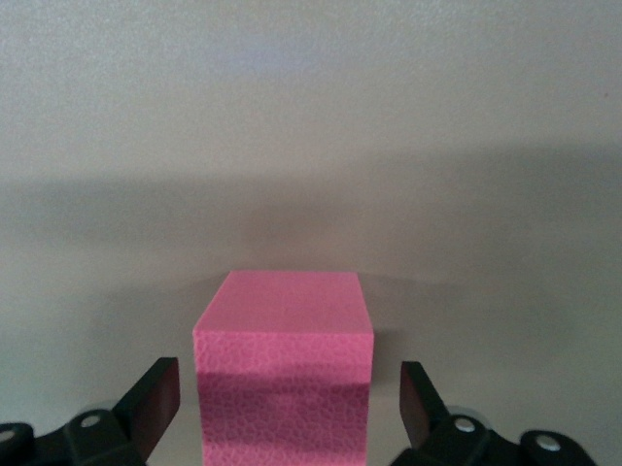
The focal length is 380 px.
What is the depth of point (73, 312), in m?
0.184
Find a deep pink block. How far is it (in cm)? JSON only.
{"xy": [281, 329], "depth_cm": 12.1}
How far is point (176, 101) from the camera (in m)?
0.150
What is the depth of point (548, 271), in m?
0.176
